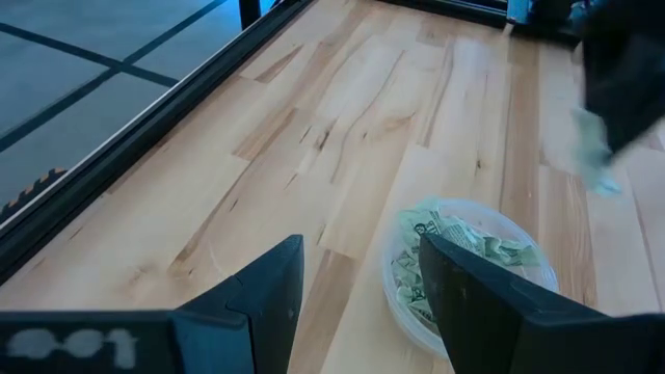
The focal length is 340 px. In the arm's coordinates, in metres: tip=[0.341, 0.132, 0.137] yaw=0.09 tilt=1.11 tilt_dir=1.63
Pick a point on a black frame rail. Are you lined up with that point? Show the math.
Black frame rail: pixel (28, 230)
Spot straight below the gripper: (337, 372)
Gap right in the image ≈ -0.225 m
Gap up in the image ≈ 0.084 m
Image right, in the arm's axes = (cos(yaw), sin(yaw)) = (cos(0.09), sin(0.09)) = (0.996, 0.090)
Image up, in the arm's axes = (-sin(yaw), cos(yaw)) = (-0.090, 0.996)
Move = gap right × image right + gap up × image up = -0.225 × (0.996, 0.090) + 0.084 × (-0.090, 0.996) = (-0.232, 0.063) m
Goal = tip + move = (0.341, 0.132) + (-0.232, 0.063) = (0.109, 0.195) m
Distance to move = √((-0.232)² + 0.063²) = 0.240 m
Lined up (within 0.02 m)? 0.240 ≥ 0.02, so no
